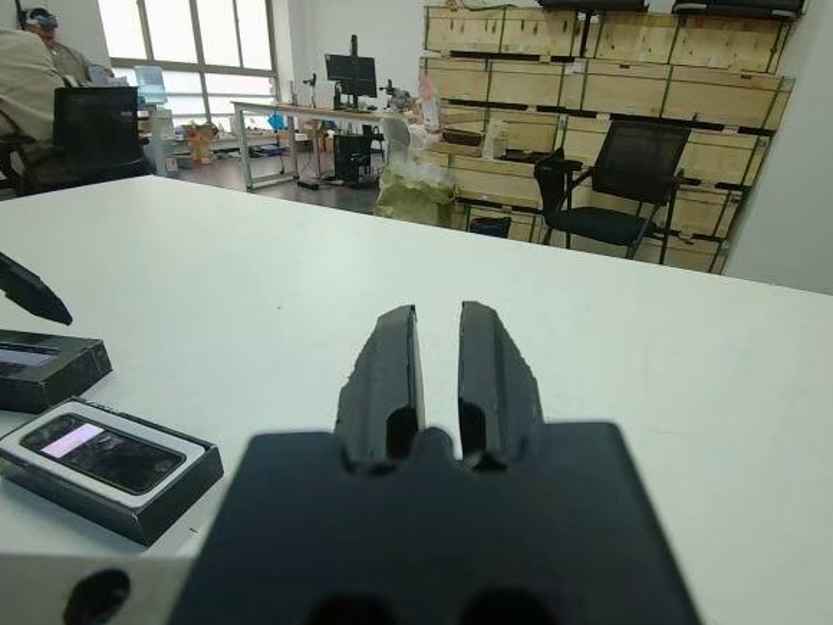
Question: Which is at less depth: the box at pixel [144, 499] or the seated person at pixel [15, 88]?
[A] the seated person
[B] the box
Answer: B

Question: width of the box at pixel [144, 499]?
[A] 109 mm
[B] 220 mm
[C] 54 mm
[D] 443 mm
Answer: C

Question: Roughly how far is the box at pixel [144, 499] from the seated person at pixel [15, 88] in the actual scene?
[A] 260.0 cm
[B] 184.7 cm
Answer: A

